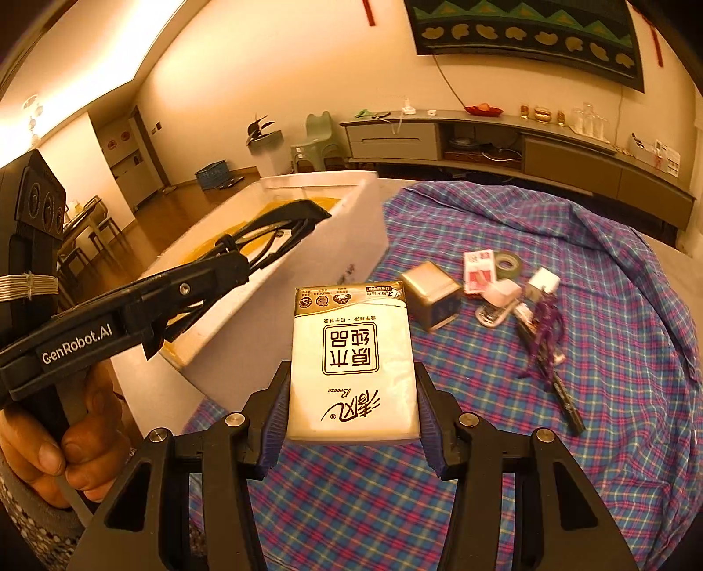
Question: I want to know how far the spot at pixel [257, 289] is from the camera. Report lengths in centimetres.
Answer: 20 centimeters.

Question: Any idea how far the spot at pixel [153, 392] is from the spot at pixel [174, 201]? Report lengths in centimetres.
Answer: 397 centimeters.

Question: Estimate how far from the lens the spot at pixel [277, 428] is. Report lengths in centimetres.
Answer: 8 centimeters.

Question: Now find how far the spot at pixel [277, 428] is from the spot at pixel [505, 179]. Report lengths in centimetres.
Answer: 173 centimeters.

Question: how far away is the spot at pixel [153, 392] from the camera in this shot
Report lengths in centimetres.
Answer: 30 centimeters.

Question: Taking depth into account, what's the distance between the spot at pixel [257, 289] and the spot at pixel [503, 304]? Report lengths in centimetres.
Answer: 23 centimeters.

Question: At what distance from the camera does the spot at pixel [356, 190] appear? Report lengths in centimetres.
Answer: 29 centimeters.

